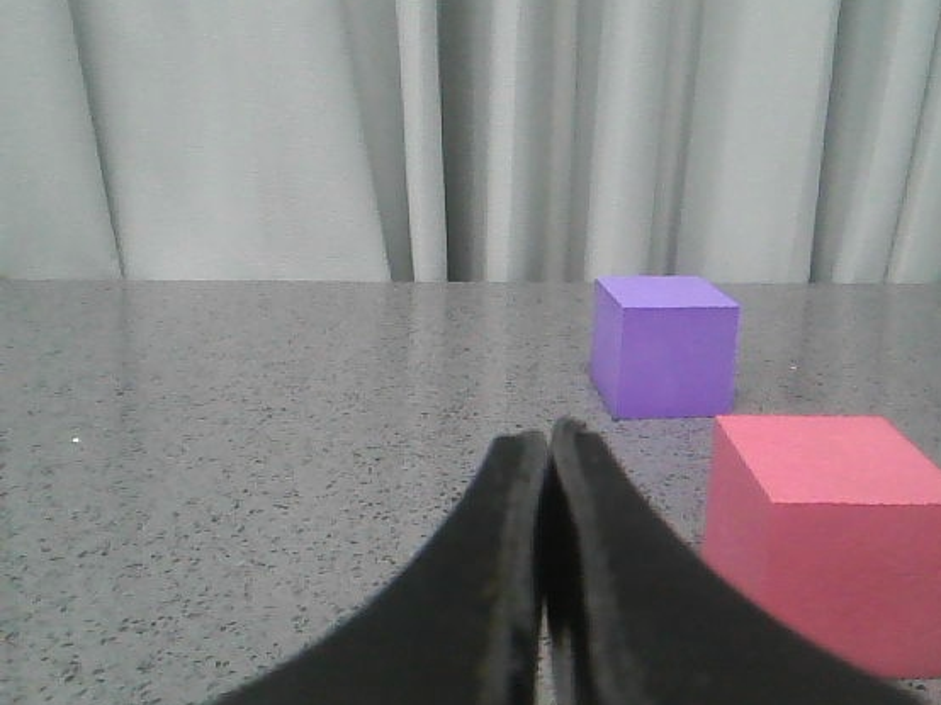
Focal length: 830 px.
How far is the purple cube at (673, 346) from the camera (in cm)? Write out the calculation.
True span ≈ 7.8 cm
Endpoints: (593, 346), (736, 346)
Span in the image = 736 − 593 = 143 px
Distance from the camera = focal length × true span / span in the image = 830 × 7.8 / 143 = 45.3 cm
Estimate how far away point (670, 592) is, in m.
0.07
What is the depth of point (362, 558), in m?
0.30
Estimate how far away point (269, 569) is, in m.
0.29
